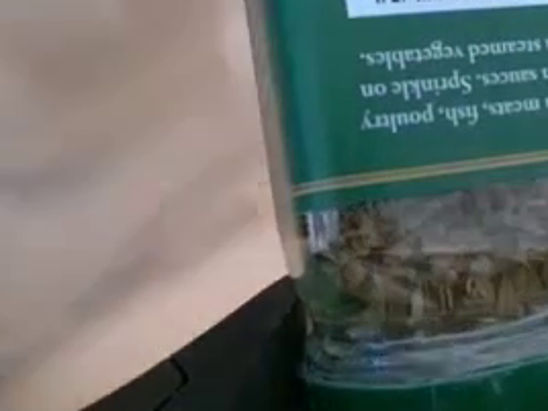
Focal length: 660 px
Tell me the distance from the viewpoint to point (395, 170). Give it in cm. Approximately 7.7 centimeters
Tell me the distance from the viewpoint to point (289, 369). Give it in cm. Approximately 8.7 centimeters
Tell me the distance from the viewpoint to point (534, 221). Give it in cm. Approximately 7.7 centimeters
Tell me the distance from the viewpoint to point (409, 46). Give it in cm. Approximately 7.8 centimeters
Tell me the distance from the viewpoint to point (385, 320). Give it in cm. Approximately 7.9 centimeters
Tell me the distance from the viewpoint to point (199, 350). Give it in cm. Approximately 8.1 centimeters
